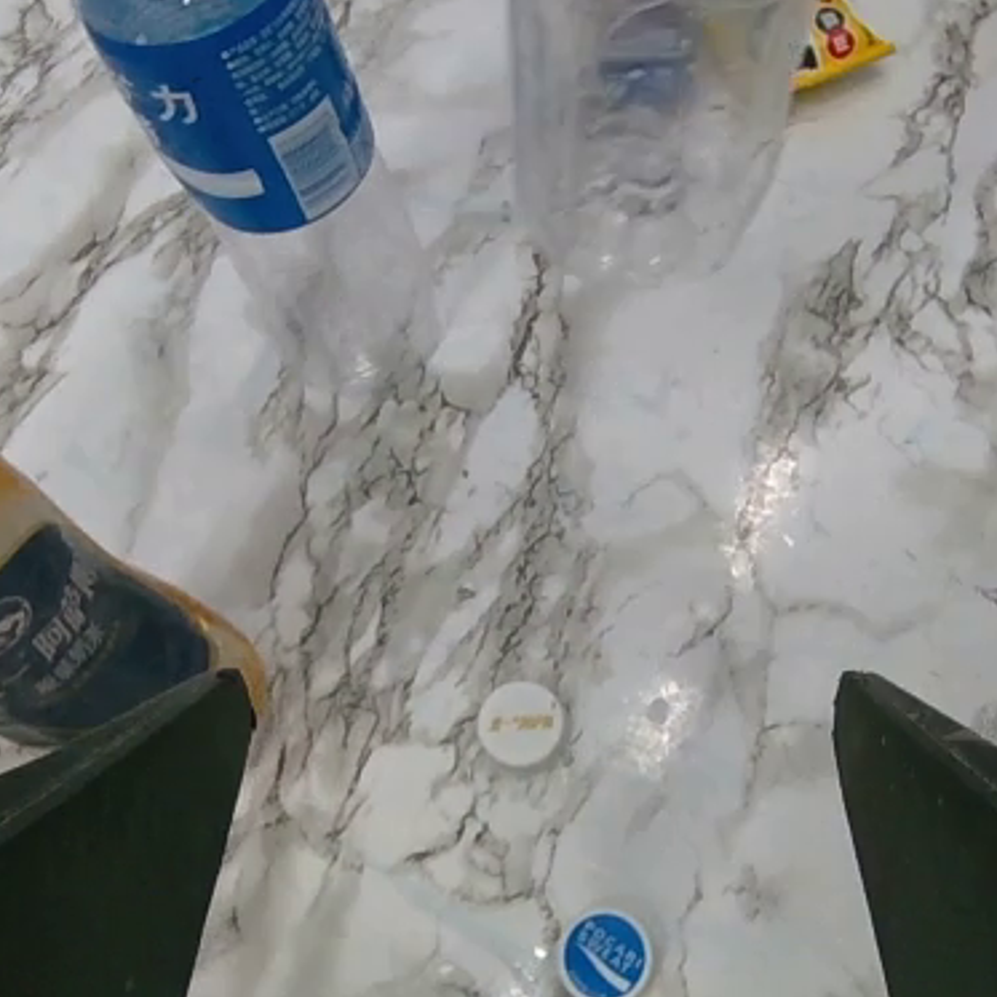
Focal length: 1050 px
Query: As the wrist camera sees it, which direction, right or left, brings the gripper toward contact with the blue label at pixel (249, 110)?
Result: left
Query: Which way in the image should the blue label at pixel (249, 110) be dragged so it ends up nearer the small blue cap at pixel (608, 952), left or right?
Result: right
